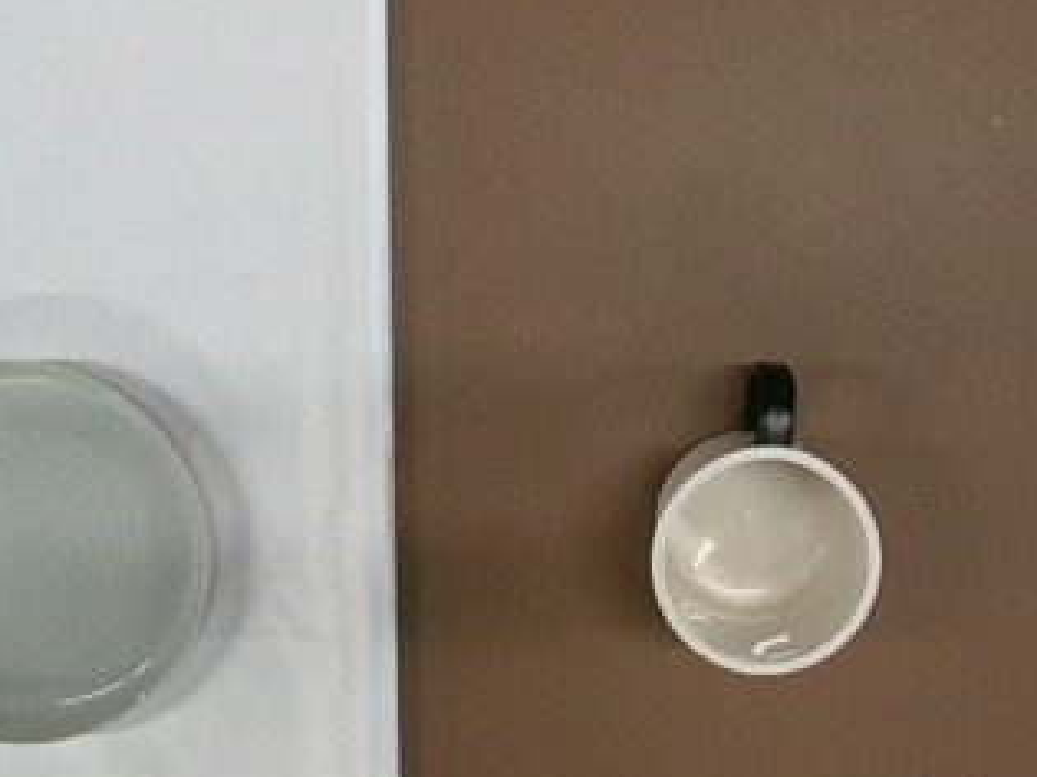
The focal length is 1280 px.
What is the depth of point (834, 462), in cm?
60.7
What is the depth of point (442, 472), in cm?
60.9
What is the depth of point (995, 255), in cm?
59.6
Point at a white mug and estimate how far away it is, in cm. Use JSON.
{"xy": [765, 558], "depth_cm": 60.4}
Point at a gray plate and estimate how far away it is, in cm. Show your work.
Location: (18, 551)
Edge pixels: (18, 363), (18, 742)
Size in the image = 742 − 363 = 379 px
Physical size ≈ 18.1 cm
Distance = focal length × physical size ÷ size in the image = 1280 × 18.1 ÷ 379 = 61.1 cm
